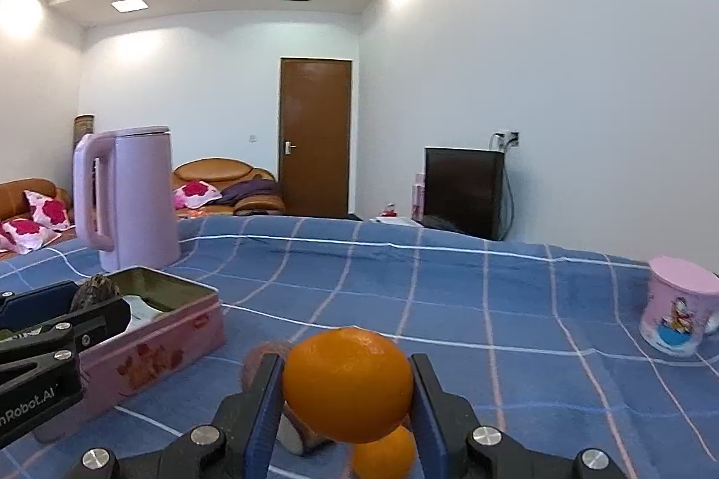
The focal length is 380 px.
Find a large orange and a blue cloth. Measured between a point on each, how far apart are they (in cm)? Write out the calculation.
Large orange: pixel (345, 379), depth ≈ 9.8 cm
Blue cloth: pixel (532, 332), depth ≈ 34.6 cm
Difference in the image plane ≈ 19.8 cm
Depth difference = 34.6 - 9.8 = 24.8 cm
Straight-line distance = √(difference in the image plane² + depth difference²) = √(19.8² + 24.8²) = 31.7 cm
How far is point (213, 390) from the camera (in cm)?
25.4
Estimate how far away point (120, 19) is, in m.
3.306
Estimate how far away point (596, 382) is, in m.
0.245
